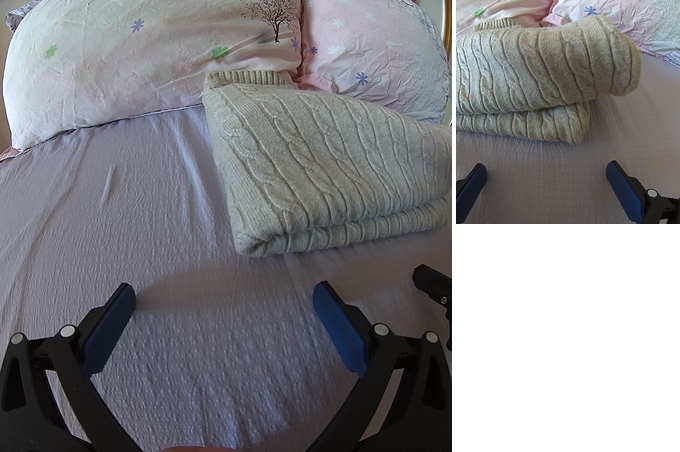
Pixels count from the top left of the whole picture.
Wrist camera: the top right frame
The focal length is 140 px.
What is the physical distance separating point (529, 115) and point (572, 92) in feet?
0.13

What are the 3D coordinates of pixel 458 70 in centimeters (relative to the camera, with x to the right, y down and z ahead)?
(-9.9, -4.2, 10.2)

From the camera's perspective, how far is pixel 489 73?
9.8cm

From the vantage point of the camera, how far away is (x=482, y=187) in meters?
0.09

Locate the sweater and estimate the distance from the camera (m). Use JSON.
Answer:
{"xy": [523, 76], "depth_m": 0.093}

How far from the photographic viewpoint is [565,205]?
0.09 m

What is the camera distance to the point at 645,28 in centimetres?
24.6

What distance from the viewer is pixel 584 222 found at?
3.27 inches

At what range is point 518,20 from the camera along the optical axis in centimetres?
24.2

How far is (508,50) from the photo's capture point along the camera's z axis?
0.09 metres

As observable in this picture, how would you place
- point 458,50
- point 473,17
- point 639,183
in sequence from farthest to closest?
point 473,17 > point 458,50 > point 639,183

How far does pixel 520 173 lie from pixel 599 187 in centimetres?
6.6

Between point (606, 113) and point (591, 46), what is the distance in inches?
3.45

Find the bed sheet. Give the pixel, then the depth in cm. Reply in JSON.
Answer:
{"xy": [547, 204], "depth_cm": 9.0}

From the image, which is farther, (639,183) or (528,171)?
(528,171)

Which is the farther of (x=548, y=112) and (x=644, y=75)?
(x=644, y=75)

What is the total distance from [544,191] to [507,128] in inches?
2.38

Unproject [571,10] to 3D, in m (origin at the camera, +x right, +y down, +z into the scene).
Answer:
(0.016, -0.213, 0.245)

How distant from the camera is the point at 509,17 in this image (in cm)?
23.0
